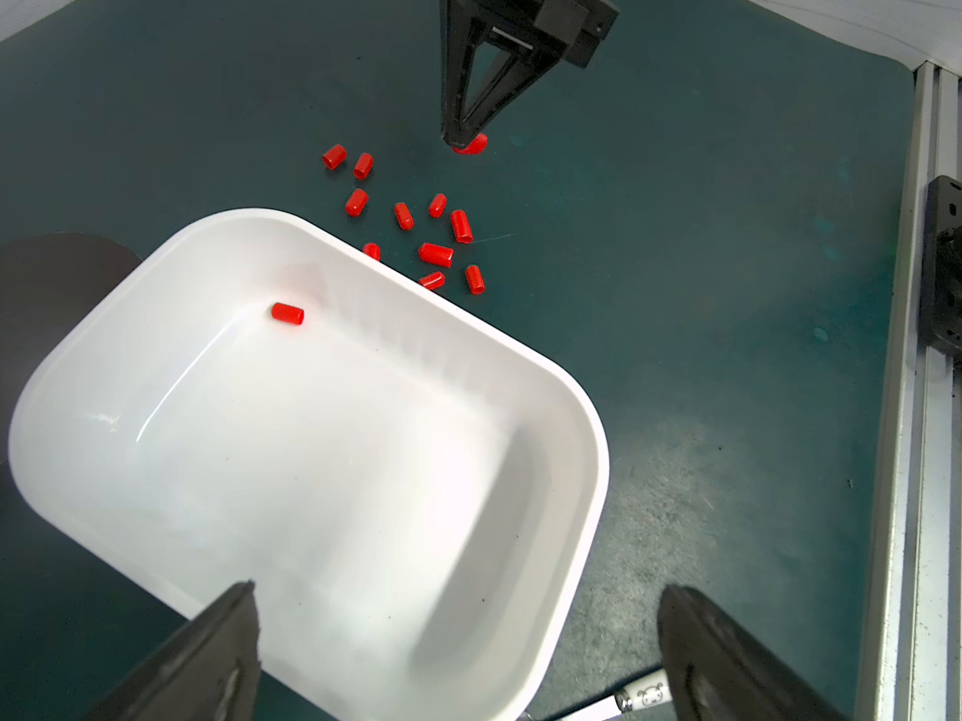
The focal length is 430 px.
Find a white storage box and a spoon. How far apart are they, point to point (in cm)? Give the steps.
White storage box: at (364, 458), depth ≈ 24.7 cm
Spoon: at (647, 689), depth ≈ 21.7 cm
Difference across the image ≈ 18.4 cm
Depth difference = 24.7 − 21.7 = 3.0 cm
Total distance = √(difference across the image² + depth difference²) = √(18.4² + 3.0²) = 18.6 cm
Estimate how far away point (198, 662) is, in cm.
7.4
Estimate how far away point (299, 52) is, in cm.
36.7
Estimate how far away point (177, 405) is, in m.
0.24
